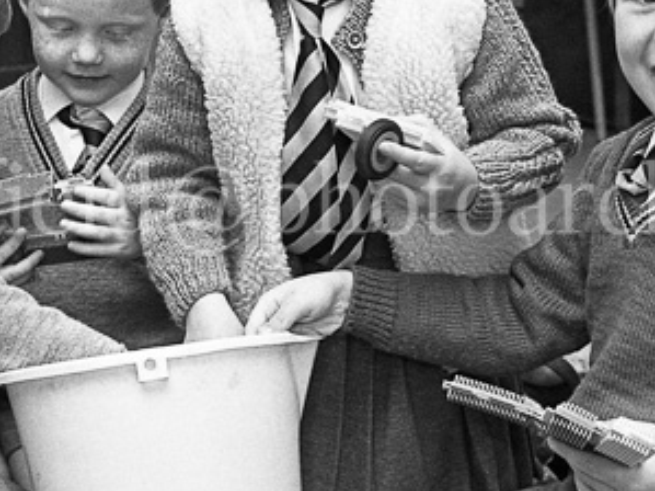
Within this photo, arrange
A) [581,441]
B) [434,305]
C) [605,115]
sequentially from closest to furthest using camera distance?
[581,441] → [434,305] → [605,115]

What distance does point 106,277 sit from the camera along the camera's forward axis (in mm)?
1913

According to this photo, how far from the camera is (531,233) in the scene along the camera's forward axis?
3.03 metres

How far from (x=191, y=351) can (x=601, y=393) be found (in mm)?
370

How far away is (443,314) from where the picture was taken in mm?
1714

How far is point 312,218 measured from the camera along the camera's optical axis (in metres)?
1.78

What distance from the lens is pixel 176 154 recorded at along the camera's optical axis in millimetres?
1802

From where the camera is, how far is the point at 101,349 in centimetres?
166

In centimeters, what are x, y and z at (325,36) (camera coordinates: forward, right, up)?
(174, 0, 21)

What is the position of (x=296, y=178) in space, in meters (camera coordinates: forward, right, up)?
(1.76, -0.03, 0.07)

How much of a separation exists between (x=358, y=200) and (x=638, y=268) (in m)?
0.35

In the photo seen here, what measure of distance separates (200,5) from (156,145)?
0.16 metres

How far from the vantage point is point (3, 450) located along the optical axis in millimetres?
1809

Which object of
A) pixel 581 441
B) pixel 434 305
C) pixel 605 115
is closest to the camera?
pixel 581 441

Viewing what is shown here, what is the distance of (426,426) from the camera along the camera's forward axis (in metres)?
1.80

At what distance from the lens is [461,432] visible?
1.82 metres

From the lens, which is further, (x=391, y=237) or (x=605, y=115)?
(x=605, y=115)

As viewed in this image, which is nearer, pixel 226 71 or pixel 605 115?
pixel 226 71

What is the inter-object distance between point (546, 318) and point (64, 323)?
1.53ft

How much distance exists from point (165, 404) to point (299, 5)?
486mm

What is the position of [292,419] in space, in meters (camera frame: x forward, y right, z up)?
(1.58, -0.03, -0.16)

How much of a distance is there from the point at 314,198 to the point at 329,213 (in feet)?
0.07

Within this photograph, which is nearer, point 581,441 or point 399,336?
point 581,441
